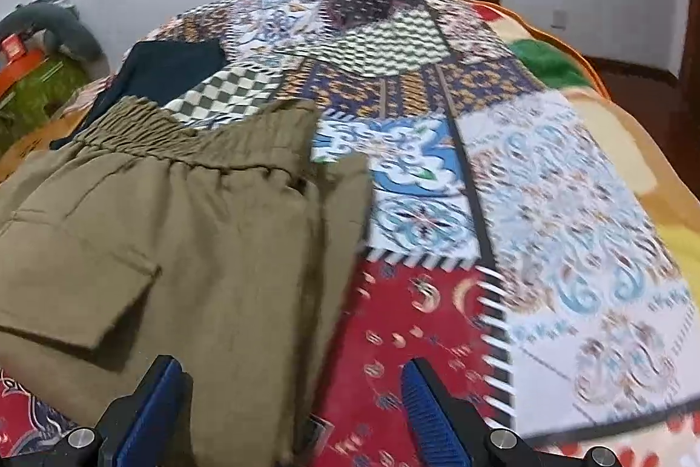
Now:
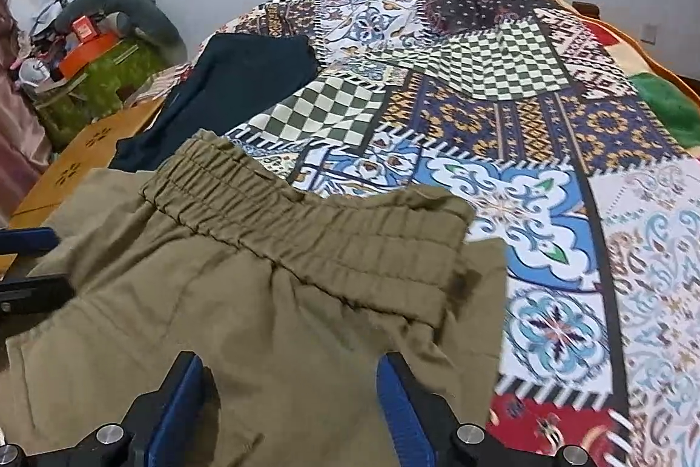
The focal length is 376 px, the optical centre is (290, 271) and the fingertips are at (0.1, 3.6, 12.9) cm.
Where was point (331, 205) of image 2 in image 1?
[218, 130]
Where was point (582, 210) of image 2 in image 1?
[449, 142]
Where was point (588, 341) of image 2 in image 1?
[454, 226]
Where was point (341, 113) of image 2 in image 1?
[243, 95]
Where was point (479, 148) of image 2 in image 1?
[362, 112]
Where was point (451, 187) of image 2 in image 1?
[332, 137]
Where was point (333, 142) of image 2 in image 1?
[235, 115]
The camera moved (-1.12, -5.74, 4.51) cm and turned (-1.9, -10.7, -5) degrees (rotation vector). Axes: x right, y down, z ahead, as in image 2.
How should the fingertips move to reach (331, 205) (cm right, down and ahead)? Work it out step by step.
Same point in image 1: (218, 130)
Lens distortion: too large to triangulate
Estimated depth ≈ 17.9 cm
Right of the camera = (x - centre x) * depth / focal length = (331 - 290) * 17.9 / 376 = 2.0 cm
Down from the camera = (y - centre y) * depth / focal length = (205 - 271) * 17.9 / 376 = -3.1 cm
Offset = (right, down, depth) - fingertips = (2.0, -3.1, 17.9) - (0.1, 3.6, 12.9) = (1.9, -6.7, 5.0) cm
Between the fingers? no
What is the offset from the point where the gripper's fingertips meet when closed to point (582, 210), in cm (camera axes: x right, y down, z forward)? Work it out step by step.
Same point in image 1: (449, 142)
Lens distortion: large, but it has little effect on this depth
Without the rotation = (449, 142) rotated by (1.9, 10.7, 5) degrees = (556, 132)
Disparity in y = 132 - 210 = -78 px
Pixels from centre = 132 - 271 = -139 px
Depth = (focal length * move down - pixels from centre * move ahead) / disparity = (376 * (-5.74) - (-139) * 4.51) / (-78) = (-2158.24 - (-626.89)) / (-78) = -1531.35 / (-78) = 19.6 cm
Right of the camera ≈ 19.8 cm
Down from the camera ≈ -4.1 cm
Offset = (right, down, depth) - fingertips = (19.8, -4.1, 19.6) - (0.1, 3.6, 12.9) = (19.7, -7.7, 6.7) cm
Between the fingers? no
